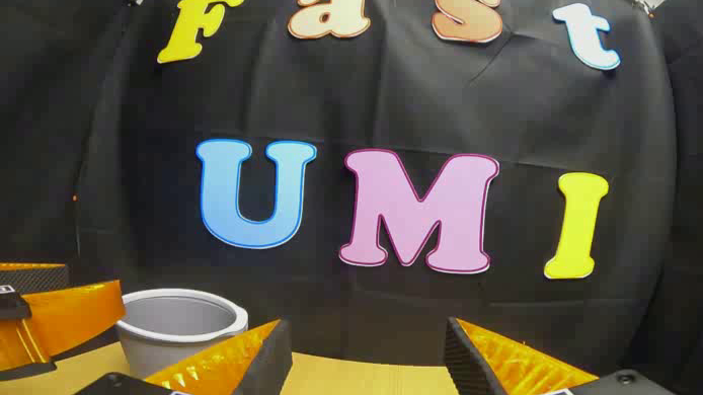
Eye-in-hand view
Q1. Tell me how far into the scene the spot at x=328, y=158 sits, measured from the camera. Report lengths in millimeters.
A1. 743 millimeters

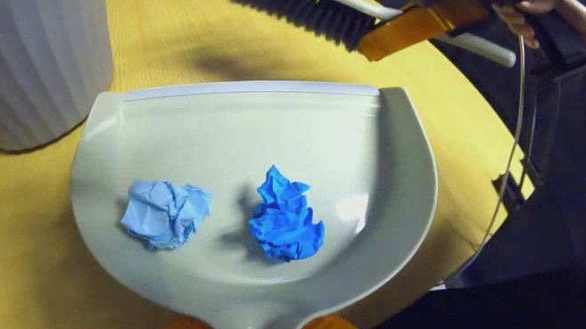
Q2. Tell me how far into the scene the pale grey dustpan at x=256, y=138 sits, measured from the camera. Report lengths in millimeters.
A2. 158 millimeters

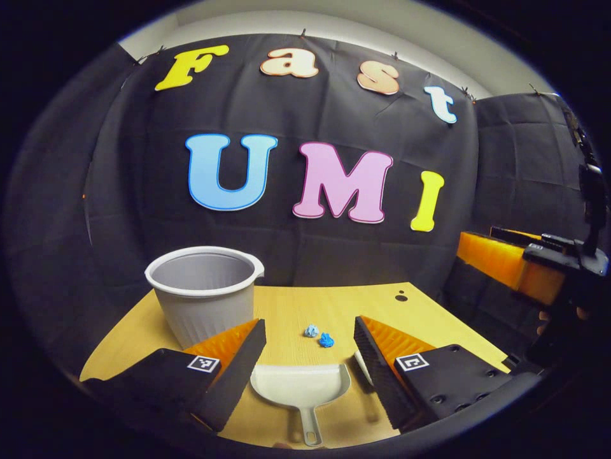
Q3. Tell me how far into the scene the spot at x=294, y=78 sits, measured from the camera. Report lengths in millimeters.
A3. 433 millimeters

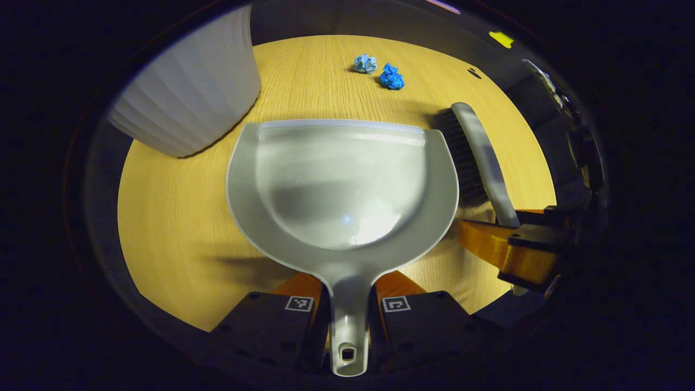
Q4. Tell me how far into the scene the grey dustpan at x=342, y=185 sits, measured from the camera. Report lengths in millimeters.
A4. 150 millimeters

